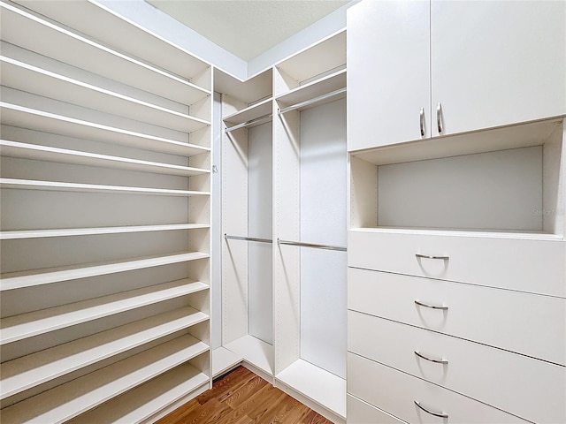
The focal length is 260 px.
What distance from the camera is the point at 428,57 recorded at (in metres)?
1.15

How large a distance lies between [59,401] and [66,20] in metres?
2.03

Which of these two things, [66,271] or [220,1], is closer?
[66,271]

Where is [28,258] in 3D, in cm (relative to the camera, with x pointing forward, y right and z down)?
(137, -136, 25)

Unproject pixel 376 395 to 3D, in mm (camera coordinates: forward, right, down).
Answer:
(1323, 480, 945)

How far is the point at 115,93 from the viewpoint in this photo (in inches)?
59.9

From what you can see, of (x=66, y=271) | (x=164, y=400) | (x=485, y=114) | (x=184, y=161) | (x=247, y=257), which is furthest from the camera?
(x=247, y=257)

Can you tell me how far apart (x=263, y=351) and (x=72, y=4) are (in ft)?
8.43

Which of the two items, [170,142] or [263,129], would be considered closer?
[170,142]

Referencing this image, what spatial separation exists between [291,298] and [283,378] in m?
0.56

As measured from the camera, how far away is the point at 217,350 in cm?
221

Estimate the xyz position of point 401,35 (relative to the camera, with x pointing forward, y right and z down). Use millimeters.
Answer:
(1224, 562, -840)

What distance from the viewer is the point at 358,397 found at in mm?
1386

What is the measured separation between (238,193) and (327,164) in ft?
2.96

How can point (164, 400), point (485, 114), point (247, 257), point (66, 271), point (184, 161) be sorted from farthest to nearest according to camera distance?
point (247, 257)
point (184, 161)
point (164, 400)
point (66, 271)
point (485, 114)

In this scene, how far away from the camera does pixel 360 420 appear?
54.4 inches

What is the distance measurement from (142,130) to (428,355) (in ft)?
6.97

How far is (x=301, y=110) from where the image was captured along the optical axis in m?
2.05

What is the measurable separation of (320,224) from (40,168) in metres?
1.74

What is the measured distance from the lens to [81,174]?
60.4 inches

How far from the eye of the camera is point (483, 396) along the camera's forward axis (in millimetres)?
1043

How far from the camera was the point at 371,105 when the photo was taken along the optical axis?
131cm

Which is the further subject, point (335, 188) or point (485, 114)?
point (335, 188)
